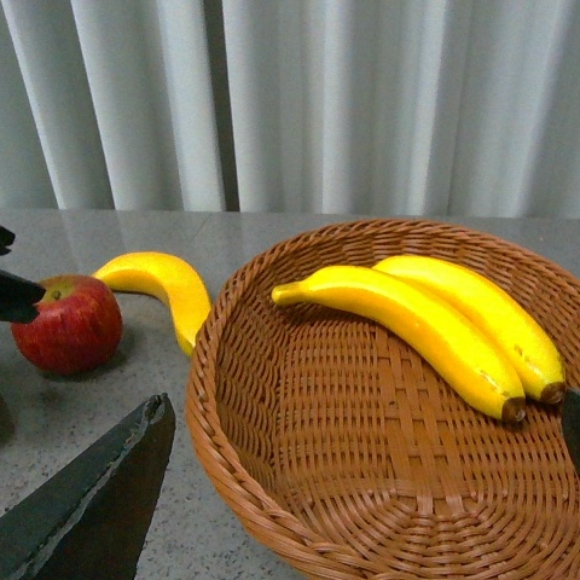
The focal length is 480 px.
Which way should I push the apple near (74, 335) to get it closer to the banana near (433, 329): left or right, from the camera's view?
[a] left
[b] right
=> b
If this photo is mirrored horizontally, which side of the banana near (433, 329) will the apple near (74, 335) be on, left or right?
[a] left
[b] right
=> b
